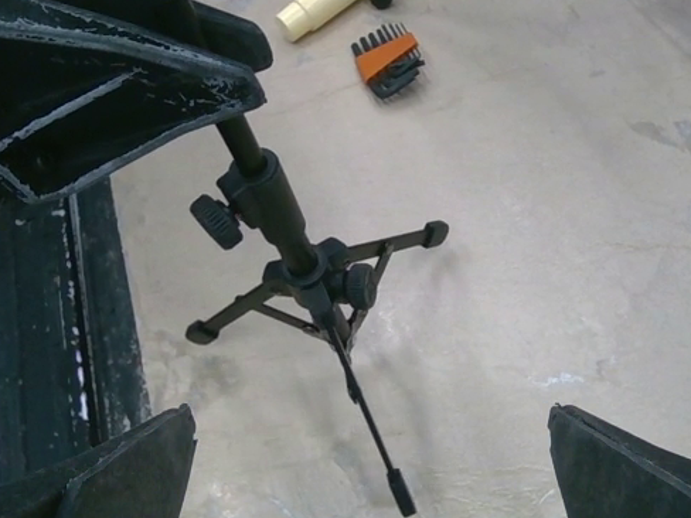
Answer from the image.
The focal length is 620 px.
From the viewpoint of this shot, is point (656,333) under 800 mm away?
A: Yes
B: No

A: Yes

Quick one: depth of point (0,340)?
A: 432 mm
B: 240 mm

A: 432 mm

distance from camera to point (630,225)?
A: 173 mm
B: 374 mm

B: 374 mm

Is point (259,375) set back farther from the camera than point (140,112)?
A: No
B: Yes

B: Yes

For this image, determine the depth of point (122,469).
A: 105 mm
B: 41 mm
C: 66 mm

A: 105 mm

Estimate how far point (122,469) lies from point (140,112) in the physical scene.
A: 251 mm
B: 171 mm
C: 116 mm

C: 116 mm

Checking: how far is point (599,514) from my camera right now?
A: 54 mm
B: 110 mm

B: 110 mm

